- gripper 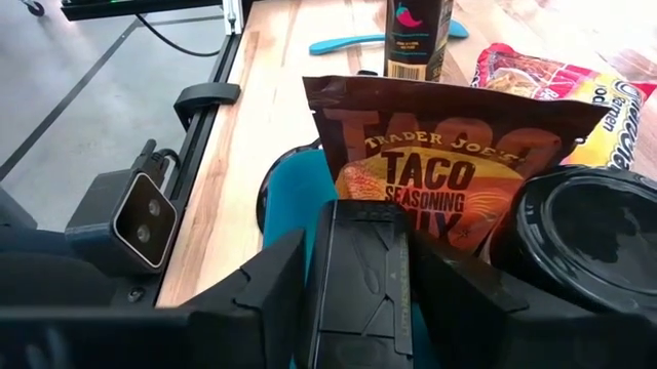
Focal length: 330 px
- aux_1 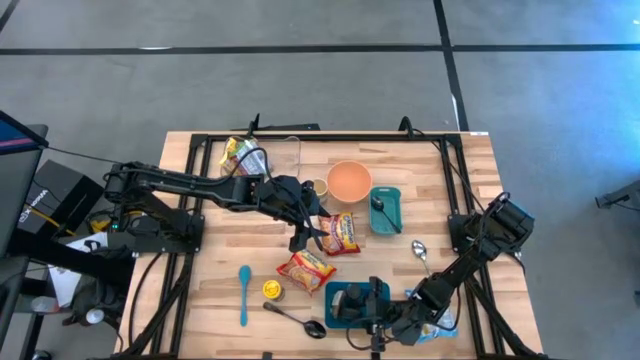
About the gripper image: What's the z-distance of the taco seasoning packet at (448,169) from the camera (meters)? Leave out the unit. 0.115
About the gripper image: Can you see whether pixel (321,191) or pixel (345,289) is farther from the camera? pixel (321,191)
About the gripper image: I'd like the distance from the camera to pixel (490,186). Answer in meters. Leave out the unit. 0.115
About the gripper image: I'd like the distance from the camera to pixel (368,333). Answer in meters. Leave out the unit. 0.081
